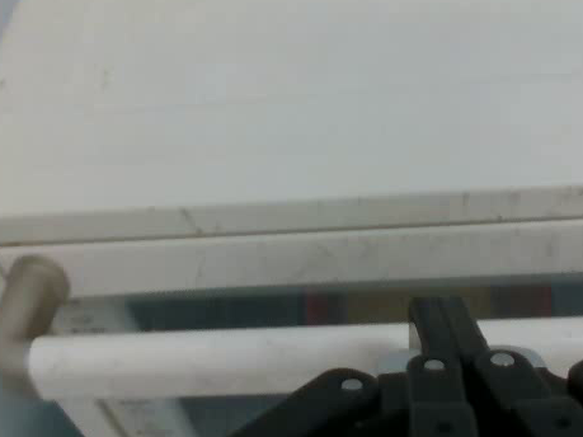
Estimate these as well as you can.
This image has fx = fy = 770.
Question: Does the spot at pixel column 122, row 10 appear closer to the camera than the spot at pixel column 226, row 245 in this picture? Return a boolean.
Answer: False

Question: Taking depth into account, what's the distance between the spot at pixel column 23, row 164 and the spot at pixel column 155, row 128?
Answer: 5.0 cm.

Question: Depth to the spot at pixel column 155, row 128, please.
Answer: 29.5 cm.

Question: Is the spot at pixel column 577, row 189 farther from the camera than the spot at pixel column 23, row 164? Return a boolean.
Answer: False

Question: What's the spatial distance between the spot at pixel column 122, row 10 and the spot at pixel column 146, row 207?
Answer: 12.1 cm.

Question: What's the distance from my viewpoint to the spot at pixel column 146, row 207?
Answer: 26.9 cm.

